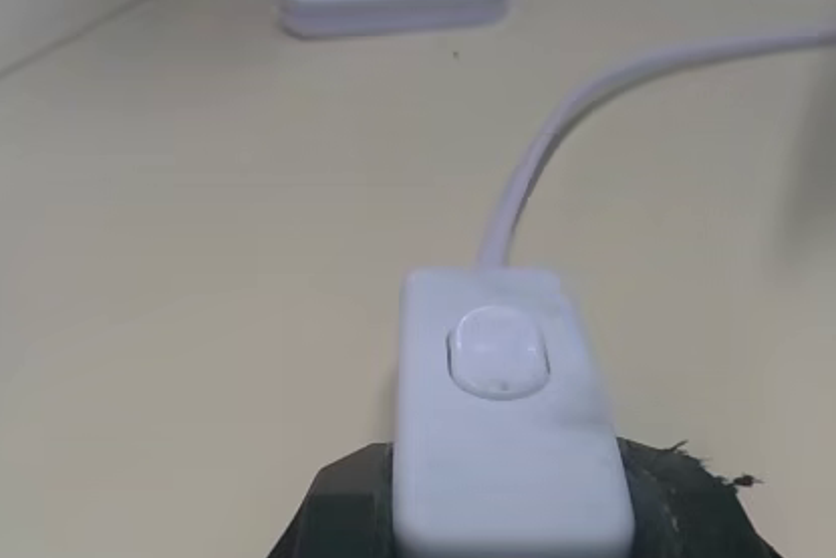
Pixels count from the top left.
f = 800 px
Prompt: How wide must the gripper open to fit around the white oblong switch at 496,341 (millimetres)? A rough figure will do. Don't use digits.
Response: eleven millimetres

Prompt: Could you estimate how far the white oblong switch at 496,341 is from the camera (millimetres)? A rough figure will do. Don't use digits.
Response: ninety-one millimetres

